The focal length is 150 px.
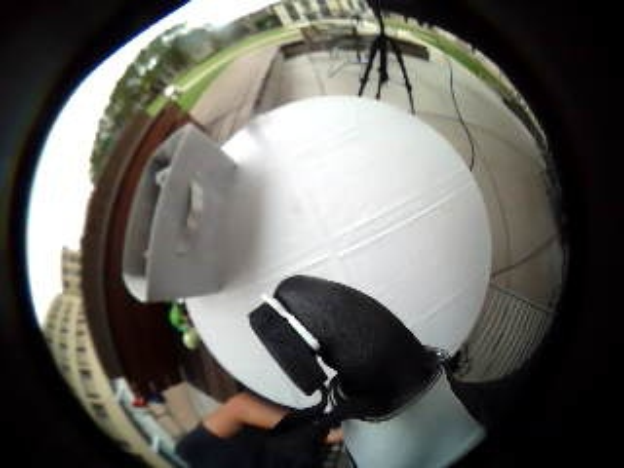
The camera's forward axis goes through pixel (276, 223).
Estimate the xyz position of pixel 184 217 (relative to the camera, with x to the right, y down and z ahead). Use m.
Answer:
(-0.165, -0.012, 0.242)

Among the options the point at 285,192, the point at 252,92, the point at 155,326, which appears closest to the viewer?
the point at 285,192

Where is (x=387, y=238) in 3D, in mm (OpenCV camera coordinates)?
(169, 23, 201)

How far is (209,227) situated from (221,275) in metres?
0.107

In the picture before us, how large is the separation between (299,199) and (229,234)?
0.538ft

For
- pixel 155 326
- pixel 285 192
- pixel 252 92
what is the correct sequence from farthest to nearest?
1. pixel 252 92
2. pixel 155 326
3. pixel 285 192

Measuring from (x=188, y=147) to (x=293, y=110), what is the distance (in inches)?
10.98

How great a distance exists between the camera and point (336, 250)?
229mm

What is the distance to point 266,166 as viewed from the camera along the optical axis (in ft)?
1.052

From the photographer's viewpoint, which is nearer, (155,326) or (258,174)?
(258,174)

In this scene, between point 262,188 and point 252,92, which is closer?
point 262,188

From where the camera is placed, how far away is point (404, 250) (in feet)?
0.615

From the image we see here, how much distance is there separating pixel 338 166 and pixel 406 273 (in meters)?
0.216

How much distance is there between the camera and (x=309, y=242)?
0.249 meters

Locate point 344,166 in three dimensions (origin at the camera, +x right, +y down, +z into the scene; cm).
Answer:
(12.1, -10.4, 25.0)

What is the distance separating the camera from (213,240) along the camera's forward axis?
30.2cm

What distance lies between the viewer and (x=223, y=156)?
1.049 ft

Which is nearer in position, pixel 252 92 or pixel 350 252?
pixel 350 252

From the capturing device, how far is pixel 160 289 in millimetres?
191

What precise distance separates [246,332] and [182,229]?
23.5 centimetres

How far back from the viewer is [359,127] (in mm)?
252

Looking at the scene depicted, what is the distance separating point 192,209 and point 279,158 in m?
0.206

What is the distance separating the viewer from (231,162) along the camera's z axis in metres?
0.343
